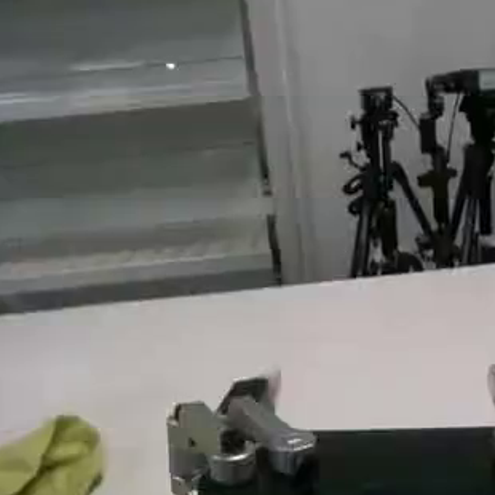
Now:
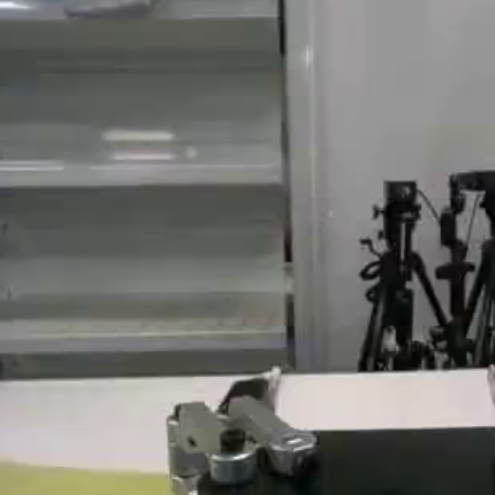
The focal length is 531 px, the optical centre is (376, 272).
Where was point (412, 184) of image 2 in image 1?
[388, 90]
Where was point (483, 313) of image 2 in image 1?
[468, 219]
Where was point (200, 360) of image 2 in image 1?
[192, 287]
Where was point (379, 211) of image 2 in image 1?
[355, 122]
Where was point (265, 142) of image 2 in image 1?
[232, 57]
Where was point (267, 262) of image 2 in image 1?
[245, 184]
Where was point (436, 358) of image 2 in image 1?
[424, 266]
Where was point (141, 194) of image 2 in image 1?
[110, 123]
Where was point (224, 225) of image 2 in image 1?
[200, 150]
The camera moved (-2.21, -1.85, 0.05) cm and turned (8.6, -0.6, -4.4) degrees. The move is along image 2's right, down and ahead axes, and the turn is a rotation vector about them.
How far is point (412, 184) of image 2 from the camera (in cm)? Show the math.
In image 1: (388, 90)
Lens distortion: small
Corrected for the turn = (388, 90) rotated by (-8.6, 0.6, 4.4) degrees = (403, 177)
Parallax in x = 403 - 412 = -9 px, too small to triangulate
Estimated depth ≈ 119.5 cm
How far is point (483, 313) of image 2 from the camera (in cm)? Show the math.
In image 1: (468, 219)
Lens distortion: small
Corrected for the turn = (468, 219) rotated by (-8.6, 0.6, 4.4) degrees = (474, 306)
Parallax in x = 474 - 483 = -9 px, too small to triangulate
Estimated depth ≈ 132.8 cm
